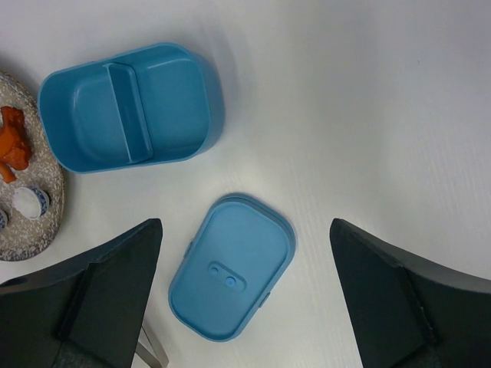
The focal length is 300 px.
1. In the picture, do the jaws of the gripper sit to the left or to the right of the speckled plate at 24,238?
right
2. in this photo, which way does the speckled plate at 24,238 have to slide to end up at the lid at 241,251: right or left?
right
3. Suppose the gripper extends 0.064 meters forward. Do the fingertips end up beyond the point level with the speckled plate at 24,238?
No
